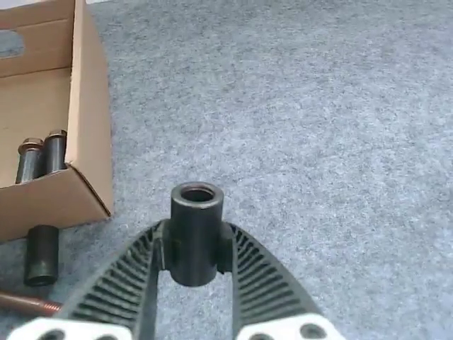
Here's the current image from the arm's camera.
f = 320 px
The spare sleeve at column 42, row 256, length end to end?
36 mm
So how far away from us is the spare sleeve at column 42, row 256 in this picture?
196 mm
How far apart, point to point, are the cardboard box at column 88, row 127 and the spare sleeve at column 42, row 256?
85 mm
